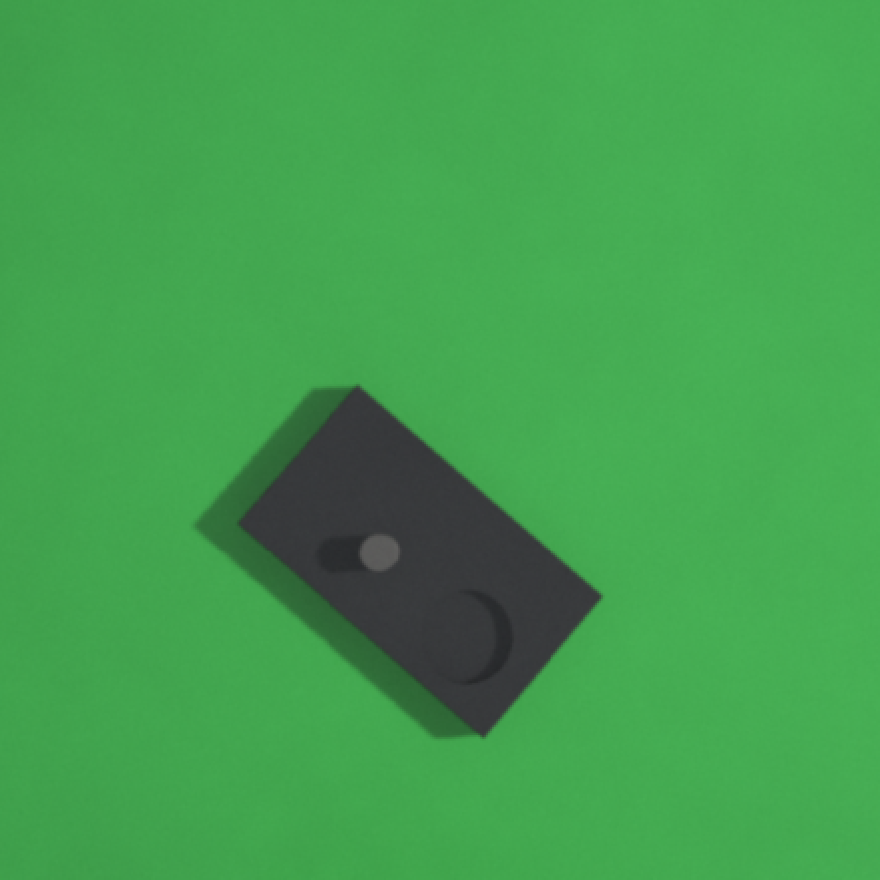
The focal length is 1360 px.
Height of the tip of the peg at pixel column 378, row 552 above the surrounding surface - 0.8 cm
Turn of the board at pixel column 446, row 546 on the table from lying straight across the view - 41°
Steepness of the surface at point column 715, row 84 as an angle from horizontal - 0°
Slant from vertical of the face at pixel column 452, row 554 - 90°
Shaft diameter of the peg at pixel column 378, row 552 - 1.2 cm
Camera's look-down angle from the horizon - 86°
